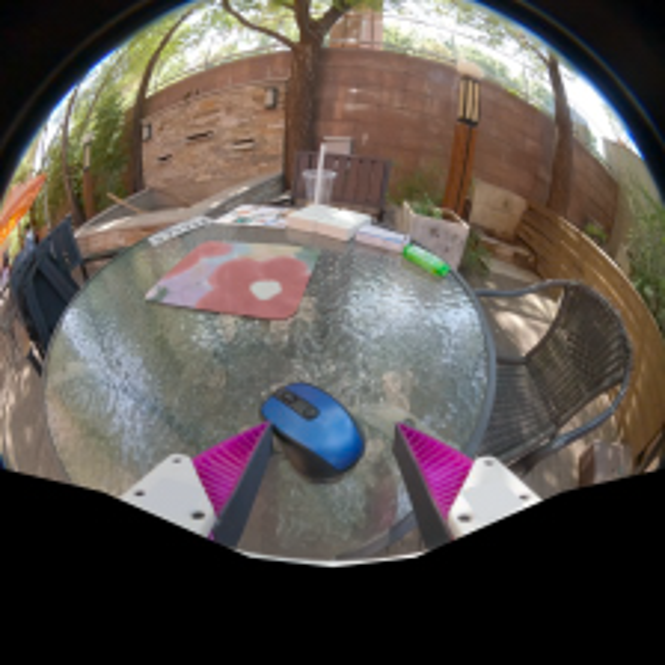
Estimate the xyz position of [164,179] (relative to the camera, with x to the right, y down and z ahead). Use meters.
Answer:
(-2.625, -2.373, 2.850)

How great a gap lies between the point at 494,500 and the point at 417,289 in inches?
14.12

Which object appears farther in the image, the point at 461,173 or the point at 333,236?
the point at 461,173

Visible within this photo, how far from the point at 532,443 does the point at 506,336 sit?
119.2 centimetres

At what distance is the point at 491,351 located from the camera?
0.978ft

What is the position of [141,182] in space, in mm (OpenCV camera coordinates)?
(-3189, -2476, 2799)

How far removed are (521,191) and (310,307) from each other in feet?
12.960

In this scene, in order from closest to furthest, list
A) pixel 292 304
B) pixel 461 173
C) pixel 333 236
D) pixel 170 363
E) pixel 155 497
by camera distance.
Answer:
pixel 155 497
pixel 170 363
pixel 292 304
pixel 333 236
pixel 461 173

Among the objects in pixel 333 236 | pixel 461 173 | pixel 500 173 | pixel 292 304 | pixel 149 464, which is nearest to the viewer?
pixel 149 464

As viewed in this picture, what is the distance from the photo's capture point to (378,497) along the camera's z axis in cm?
17.0

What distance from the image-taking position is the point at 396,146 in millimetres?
2566

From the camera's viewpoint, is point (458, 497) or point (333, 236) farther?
point (333, 236)

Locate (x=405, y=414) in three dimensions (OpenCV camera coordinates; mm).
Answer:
(68, 78, 231)

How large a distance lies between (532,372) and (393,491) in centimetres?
88.4

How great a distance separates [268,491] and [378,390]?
0.141 metres

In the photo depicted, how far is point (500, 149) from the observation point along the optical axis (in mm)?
2199

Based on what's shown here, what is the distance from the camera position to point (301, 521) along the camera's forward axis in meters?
0.153

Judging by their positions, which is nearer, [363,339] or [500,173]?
[363,339]

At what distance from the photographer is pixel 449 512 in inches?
2.65

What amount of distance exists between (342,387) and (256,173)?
3.451 m

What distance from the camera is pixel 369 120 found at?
2.371m

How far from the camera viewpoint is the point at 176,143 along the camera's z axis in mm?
2451

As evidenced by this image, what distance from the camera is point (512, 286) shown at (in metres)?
2.070
